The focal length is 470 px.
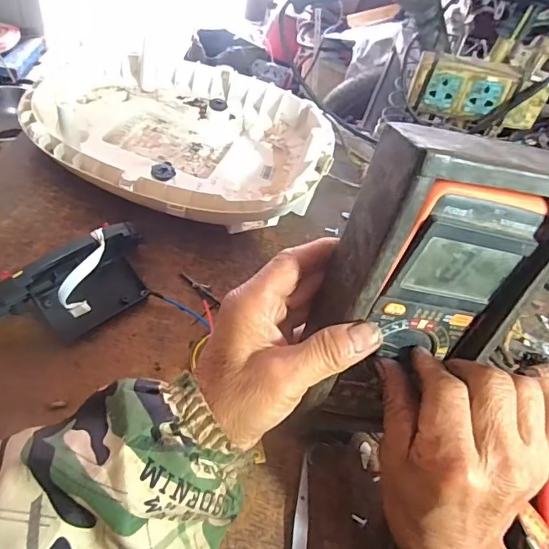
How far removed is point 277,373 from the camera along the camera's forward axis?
25.6 centimetres

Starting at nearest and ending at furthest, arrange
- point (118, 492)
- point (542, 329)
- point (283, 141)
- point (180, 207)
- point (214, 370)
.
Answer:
point (118, 492) → point (214, 370) → point (180, 207) → point (542, 329) → point (283, 141)

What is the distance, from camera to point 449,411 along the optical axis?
0.27 m

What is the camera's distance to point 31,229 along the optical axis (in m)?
0.46

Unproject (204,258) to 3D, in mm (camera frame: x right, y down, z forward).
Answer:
(-76, -16, 496)

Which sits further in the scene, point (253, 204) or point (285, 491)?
point (253, 204)

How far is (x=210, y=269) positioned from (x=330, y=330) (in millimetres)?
233

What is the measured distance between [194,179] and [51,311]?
0.720 ft

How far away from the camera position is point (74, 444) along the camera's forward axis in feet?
0.82

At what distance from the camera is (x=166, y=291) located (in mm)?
455

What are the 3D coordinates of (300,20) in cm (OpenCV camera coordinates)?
(8.5, -103.6, 207.9)

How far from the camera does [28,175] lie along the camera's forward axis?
0.51 meters

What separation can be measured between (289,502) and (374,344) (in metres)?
0.16

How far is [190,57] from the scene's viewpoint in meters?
2.08

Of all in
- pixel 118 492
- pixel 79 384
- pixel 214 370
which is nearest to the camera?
pixel 118 492

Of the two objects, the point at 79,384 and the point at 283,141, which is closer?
the point at 79,384

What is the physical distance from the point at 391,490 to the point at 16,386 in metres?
0.29

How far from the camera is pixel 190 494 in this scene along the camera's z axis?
0.24 meters

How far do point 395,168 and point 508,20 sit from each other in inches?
16.02

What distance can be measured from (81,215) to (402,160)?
1.196 ft

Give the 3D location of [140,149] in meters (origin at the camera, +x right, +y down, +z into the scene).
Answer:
(-0.165, -0.149, 0.567)

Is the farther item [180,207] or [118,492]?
[180,207]

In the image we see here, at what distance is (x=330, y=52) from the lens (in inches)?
77.42
